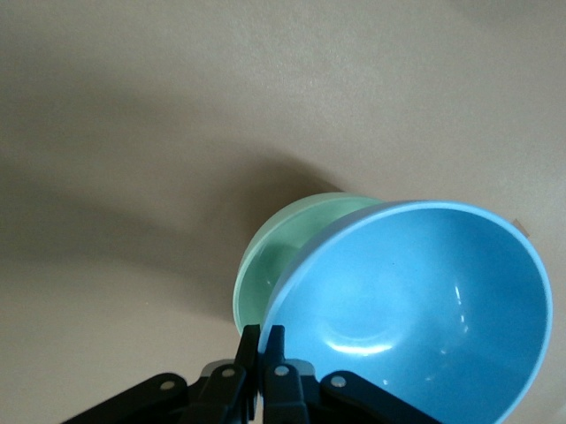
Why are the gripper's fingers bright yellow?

They aren't yellow; the gripper's fingers are black.

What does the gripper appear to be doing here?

It seems to be gripping the rim of a blue bowl, perhaps to move it into or out of a green one.

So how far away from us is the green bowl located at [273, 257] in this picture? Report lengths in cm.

~21.7 cm

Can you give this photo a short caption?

Robot gripper with blue and green bowls

